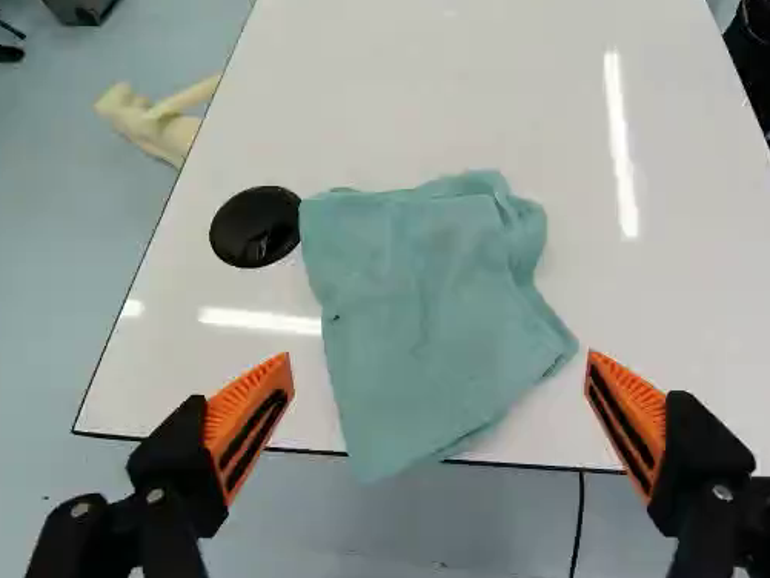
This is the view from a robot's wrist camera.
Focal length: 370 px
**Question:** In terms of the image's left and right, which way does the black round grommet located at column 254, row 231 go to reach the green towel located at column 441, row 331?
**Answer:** right

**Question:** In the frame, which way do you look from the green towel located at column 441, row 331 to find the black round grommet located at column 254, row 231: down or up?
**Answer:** up

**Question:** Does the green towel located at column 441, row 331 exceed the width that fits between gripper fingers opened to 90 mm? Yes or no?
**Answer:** yes

